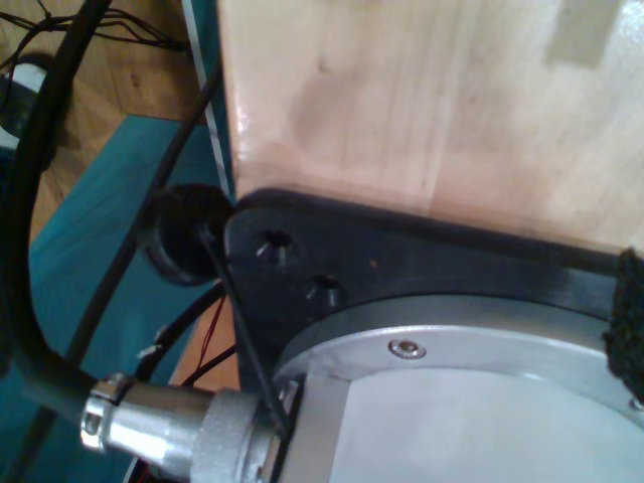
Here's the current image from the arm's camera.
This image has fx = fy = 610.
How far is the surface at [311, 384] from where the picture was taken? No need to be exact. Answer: Close to 15 cm.
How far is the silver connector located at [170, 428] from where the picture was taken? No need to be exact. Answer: Close to 15 cm.
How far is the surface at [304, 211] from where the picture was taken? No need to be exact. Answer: Close to 13 cm.
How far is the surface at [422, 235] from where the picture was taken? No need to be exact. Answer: Close to 12 cm.
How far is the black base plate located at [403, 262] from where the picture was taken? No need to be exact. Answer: Close to 13 cm.
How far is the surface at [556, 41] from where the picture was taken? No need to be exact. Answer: Close to 9 cm.
